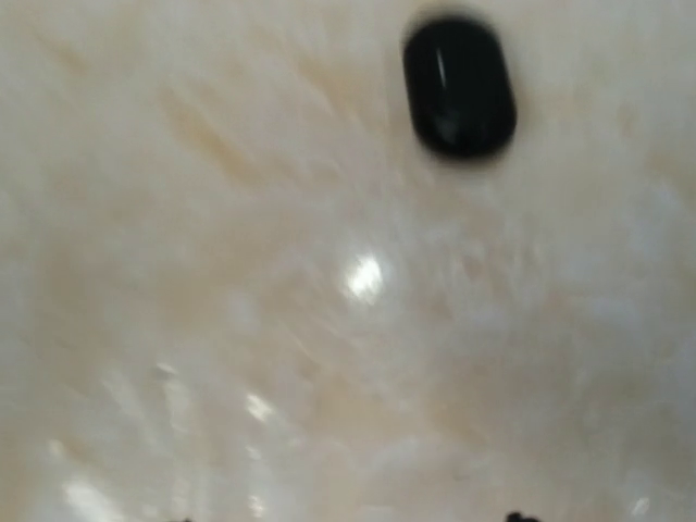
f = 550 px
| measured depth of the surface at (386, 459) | 18.5 cm |
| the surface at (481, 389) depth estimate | 18.8 cm |
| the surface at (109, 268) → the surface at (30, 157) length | 7.0 cm |
